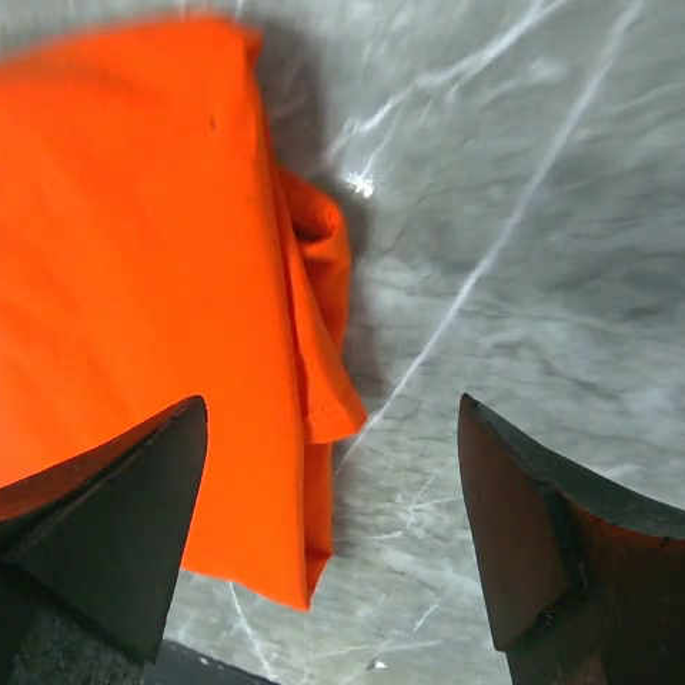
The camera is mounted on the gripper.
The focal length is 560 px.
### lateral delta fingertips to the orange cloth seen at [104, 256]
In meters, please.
left 0.07 metres

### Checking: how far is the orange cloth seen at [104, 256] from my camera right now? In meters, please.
approximately 0.18 metres

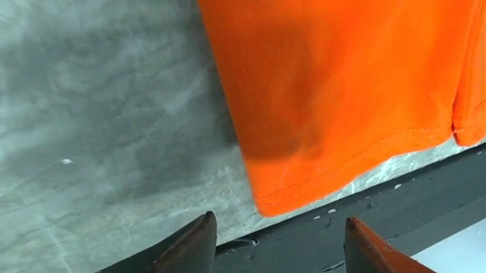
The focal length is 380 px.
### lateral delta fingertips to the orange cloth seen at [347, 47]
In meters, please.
right 0.03 metres

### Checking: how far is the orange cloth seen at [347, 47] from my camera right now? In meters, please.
approximately 0.15 metres

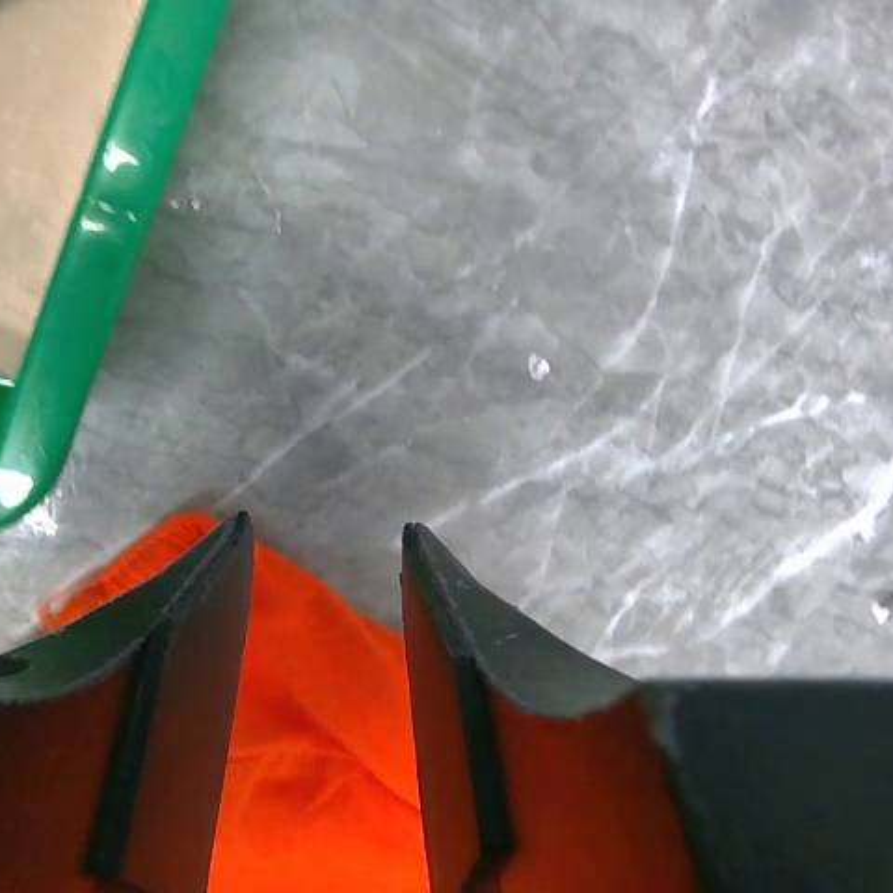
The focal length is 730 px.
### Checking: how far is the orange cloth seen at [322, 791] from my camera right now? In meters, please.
approximately 0.20 metres

